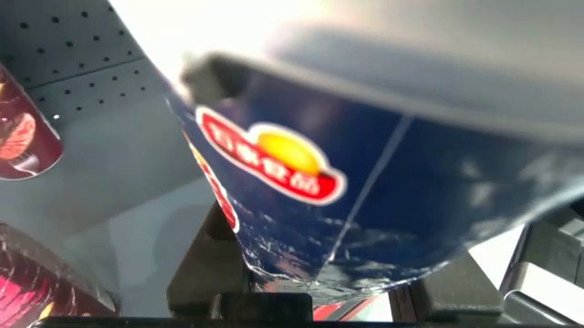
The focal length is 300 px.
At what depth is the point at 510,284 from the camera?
1.363 feet

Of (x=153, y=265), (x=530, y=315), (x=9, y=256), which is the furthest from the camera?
(x=530, y=315)

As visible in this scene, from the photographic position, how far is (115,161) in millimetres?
302

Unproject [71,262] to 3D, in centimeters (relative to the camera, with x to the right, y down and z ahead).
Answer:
(-18.2, 7.9, 24.3)

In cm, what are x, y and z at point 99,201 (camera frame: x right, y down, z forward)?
(-17.9, 3.2, 27.6)

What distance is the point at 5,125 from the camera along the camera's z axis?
0.248 metres

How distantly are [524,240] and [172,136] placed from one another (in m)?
0.539

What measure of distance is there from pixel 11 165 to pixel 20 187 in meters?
0.022

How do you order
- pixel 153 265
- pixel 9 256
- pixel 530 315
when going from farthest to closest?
pixel 530 315
pixel 153 265
pixel 9 256

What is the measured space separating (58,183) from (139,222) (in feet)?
0.295

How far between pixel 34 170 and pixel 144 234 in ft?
0.414

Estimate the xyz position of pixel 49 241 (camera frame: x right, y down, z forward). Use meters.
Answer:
(-0.205, 0.063, 0.249)

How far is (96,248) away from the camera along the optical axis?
251 millimetres

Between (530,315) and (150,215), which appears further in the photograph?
(530,315)

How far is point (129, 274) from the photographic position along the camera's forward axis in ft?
0.794

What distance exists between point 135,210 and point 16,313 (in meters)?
0.145

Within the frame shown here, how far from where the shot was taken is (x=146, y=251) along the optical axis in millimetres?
255

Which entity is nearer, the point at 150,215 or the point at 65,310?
the point at 65,310

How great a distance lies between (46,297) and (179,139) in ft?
0.676

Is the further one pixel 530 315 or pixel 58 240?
pixel 530 315

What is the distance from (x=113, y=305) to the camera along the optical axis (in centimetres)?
22.7

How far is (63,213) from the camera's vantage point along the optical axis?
26.4 centimetres

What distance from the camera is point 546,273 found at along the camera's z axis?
0.428 m
